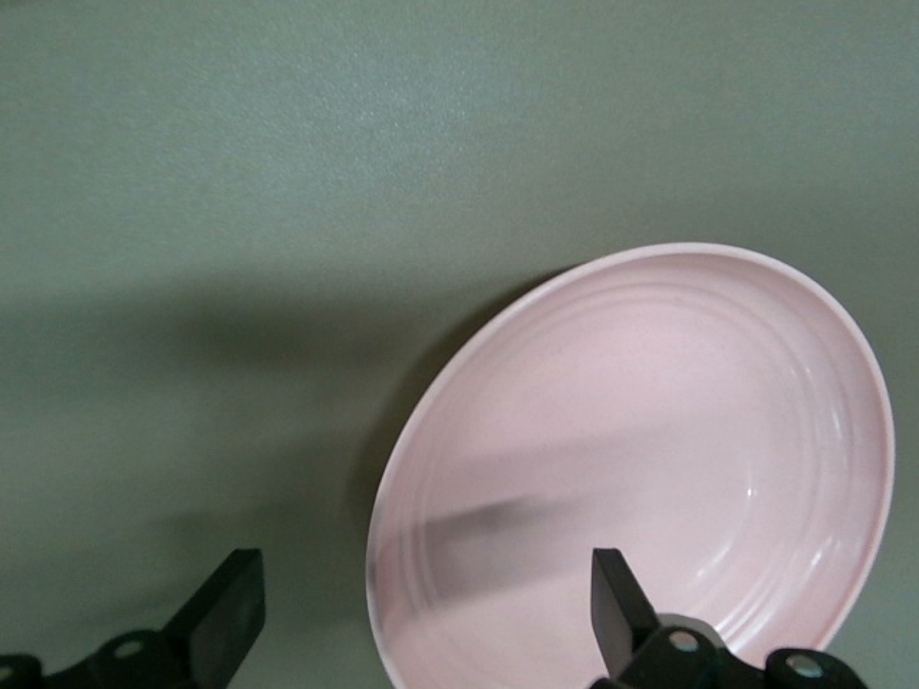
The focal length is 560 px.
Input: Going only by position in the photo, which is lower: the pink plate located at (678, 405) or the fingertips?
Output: The fingertips are lower in the photo.
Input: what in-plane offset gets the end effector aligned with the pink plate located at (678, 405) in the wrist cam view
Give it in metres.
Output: Aiming the tool tip at the pink plate without moving forward requires 0.089 m right and 0.038 m up.
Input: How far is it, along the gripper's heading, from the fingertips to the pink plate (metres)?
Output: The remaining forward travel before the fingers are even with the pink plate is 0.043 m.
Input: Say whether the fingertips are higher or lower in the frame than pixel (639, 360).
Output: The fingertips are lower in the frame.
